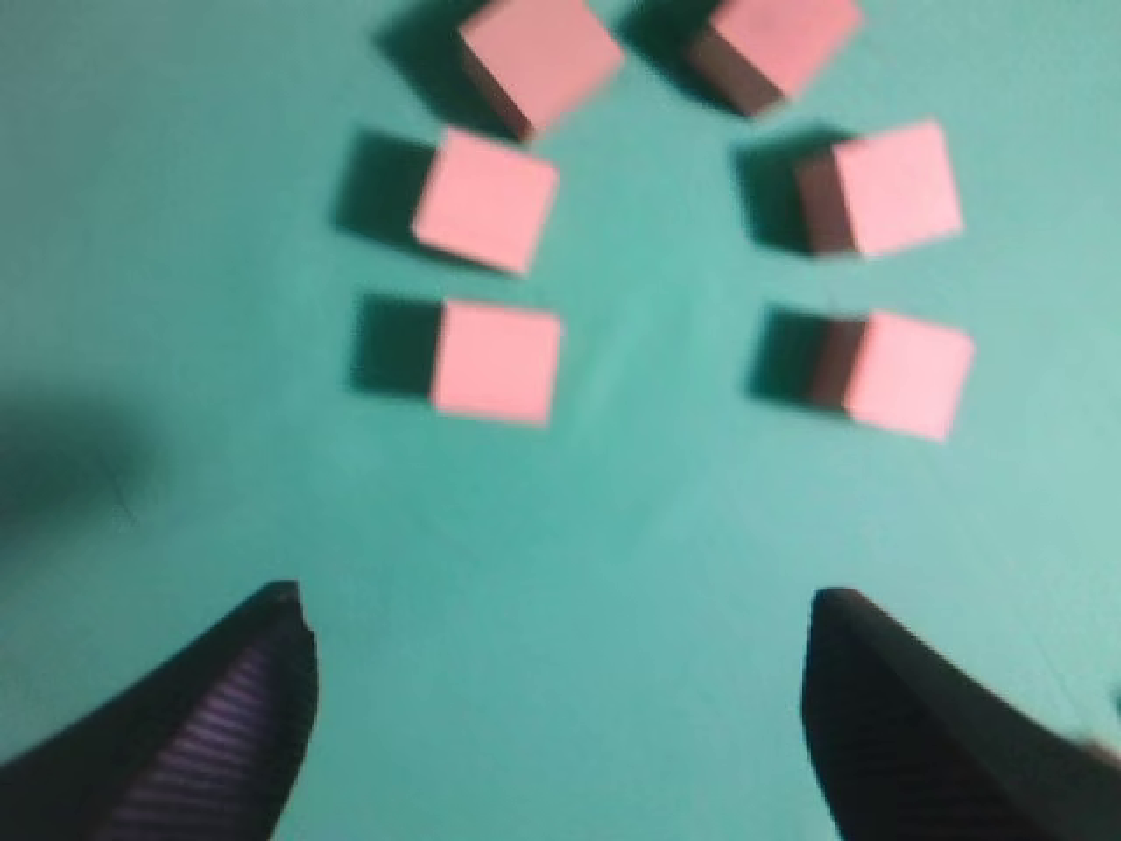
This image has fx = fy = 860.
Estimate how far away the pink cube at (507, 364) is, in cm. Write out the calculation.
True span ≈ 3.2 cm
Edge pixels: (436, 354), (556, 371)
Apparent span = √((556 − 436)² + (371 − 354)²) = 121 px
Depth = focal length × true span ÷ apparent span = 860 × 3.2 ÷ 121 = 22.7 cm
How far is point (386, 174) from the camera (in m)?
0.246
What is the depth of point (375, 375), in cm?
25.0
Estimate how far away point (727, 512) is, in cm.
26.9
